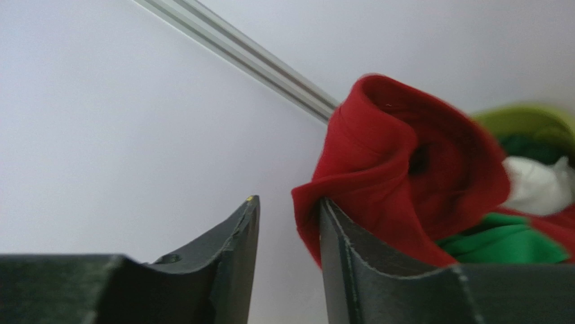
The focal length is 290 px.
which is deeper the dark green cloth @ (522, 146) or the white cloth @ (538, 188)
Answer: dark green cloth
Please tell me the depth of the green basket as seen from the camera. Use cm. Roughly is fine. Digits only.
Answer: 34
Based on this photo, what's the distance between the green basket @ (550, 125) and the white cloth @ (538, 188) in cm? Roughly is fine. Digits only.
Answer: 8
